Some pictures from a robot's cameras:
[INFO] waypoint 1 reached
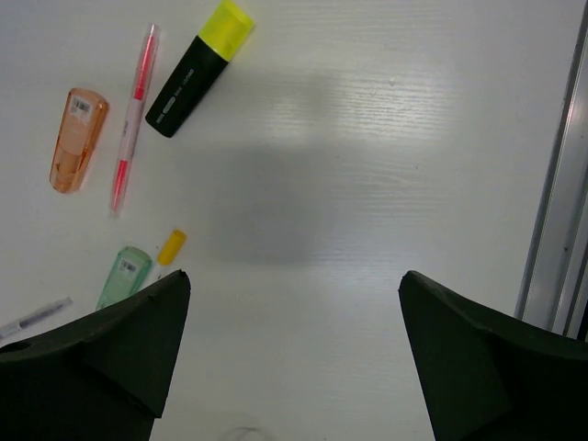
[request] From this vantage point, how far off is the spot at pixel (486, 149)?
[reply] 273 mm
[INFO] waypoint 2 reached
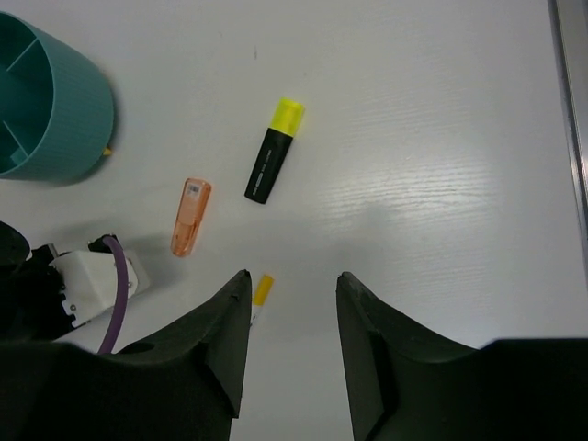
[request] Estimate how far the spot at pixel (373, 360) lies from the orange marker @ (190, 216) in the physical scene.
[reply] 330 mm
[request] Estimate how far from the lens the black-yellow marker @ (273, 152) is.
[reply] 353 mm
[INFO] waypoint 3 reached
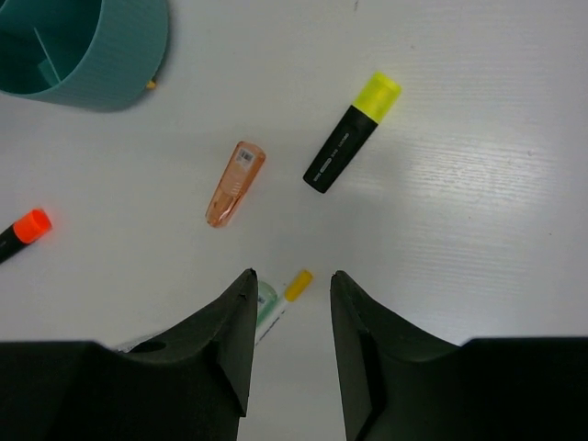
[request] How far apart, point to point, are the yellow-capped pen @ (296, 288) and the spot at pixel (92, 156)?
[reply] 248 mm
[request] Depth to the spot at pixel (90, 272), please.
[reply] 391 mm
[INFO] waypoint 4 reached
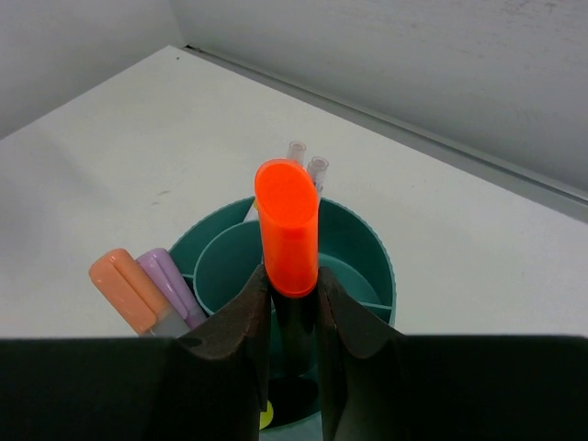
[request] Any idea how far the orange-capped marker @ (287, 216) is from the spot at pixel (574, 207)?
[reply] 352 mm
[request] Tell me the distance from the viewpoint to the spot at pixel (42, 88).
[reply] 644 mm
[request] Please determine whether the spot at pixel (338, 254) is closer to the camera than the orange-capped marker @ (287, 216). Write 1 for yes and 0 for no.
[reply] 0
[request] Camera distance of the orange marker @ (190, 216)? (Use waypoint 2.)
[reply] 376 mm
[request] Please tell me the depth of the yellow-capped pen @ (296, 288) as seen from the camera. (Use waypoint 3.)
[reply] 332 mm
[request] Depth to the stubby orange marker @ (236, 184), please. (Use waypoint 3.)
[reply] 323 mm
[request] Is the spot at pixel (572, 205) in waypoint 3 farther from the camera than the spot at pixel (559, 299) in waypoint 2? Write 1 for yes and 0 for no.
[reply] 0
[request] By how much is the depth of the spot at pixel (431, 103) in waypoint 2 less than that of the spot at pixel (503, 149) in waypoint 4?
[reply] 54 mm
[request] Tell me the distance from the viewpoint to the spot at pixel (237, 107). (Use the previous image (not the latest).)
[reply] 324 mm
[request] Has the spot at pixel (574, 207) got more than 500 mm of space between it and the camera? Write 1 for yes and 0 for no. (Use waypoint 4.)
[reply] 0
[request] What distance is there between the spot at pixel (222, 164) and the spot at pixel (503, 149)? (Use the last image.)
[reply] 317 mm
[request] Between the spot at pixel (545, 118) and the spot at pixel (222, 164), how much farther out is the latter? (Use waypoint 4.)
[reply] 89 mm
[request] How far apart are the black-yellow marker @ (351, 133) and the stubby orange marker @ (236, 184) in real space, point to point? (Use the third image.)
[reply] 110 mm
